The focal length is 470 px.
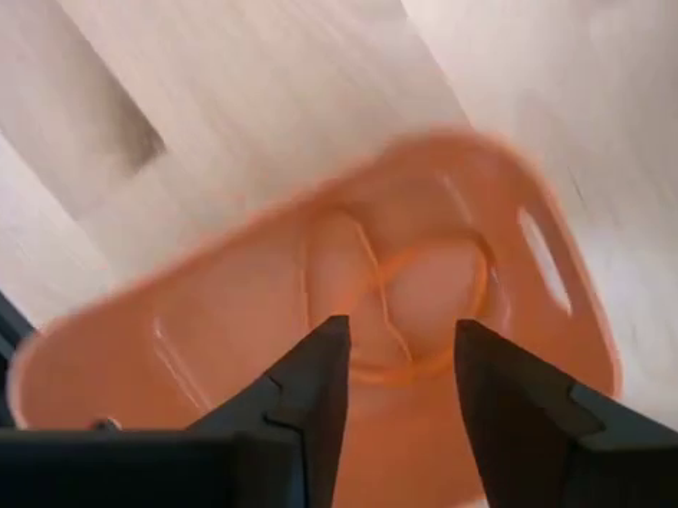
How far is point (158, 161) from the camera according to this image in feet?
0.559

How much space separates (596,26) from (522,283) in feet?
0.291

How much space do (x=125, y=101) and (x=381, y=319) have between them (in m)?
0.120

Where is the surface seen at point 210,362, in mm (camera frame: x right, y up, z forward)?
(-50, -43, 186)

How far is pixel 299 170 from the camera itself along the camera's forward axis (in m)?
0.168

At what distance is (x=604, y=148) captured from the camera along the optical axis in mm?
159

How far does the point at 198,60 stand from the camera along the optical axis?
0.160 metres

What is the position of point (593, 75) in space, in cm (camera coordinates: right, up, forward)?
(8.6, 6.1, 15.3)

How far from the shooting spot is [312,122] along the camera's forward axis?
0.163 m

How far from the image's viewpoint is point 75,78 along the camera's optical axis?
0.540ft

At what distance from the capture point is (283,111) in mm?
163

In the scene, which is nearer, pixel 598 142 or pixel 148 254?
pixel 598 142

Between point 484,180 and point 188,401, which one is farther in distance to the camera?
point 188,401

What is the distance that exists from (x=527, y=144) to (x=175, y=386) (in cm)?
16.0

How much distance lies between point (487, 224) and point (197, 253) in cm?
10.6

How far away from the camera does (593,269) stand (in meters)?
0.170
